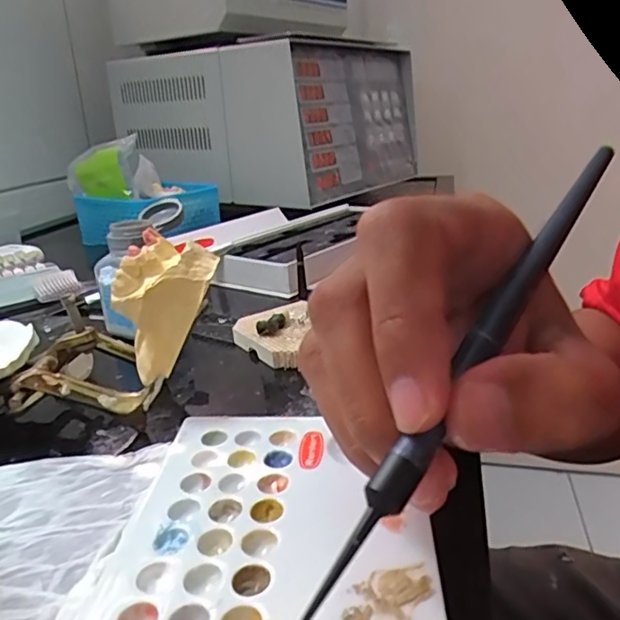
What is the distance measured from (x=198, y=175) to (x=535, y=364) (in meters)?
0.69

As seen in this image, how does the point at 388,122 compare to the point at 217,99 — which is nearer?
the point at 217,99

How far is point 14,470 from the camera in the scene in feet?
0.73

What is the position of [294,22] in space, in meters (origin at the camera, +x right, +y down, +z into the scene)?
(-0.022, -0.411, 0.806)

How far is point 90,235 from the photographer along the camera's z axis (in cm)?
66.2

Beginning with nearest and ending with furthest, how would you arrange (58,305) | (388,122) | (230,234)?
(58,305) → (230,234) → (388,122)

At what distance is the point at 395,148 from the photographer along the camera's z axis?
0.88m

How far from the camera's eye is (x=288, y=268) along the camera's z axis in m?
0.40

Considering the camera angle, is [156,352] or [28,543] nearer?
[28,543]

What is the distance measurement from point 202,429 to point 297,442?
4.0cm

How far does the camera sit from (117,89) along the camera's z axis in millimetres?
829

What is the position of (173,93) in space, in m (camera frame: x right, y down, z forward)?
(-0.186, -0.296, 0.773)

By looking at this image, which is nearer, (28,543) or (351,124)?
(28,543)

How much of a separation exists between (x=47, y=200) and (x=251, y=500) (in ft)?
2.76

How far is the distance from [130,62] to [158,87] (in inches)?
2.26

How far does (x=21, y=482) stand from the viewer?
8.54 inches

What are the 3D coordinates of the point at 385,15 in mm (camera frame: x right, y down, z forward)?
(162, -628, 1205)

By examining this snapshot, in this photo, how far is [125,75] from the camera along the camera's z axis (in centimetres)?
79.2

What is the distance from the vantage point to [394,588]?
0.486ft

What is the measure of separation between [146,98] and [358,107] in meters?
0.30

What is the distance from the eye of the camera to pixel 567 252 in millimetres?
1087

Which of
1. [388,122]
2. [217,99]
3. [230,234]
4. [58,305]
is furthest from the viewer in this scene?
[388,122]

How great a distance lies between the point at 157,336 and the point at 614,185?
1.09 meters
